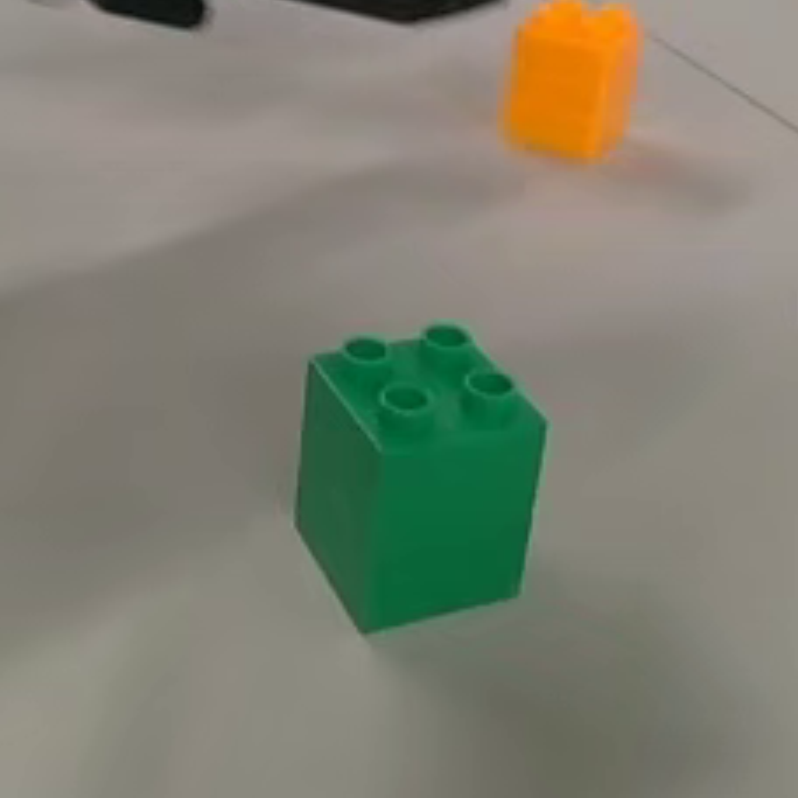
Query: Given the orange-yellow cube near [575, 50] and the green cube near [421, 442], return the one closer to the camera.
Result: green cube
Query: How wide should I open the fingers to get around the green cube near [421, 442] (inches)? Just the number.
Result: 1.6
Query: What gripper opening do I need for the orange-yellow cube near [575, 50] (inches)? Just the number.
Result: 1.5
